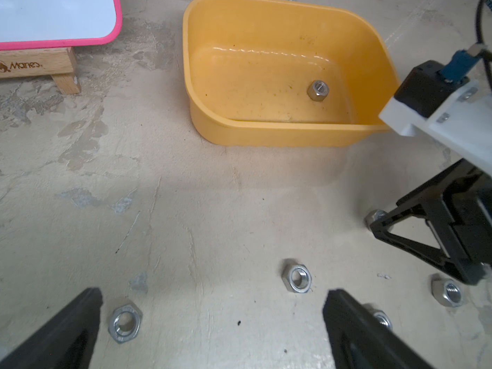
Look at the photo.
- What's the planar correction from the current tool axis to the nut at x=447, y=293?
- The gripper should go 247 mm to the right and 139 mm down.
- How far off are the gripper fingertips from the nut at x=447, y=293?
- 302 mm in a straight line.
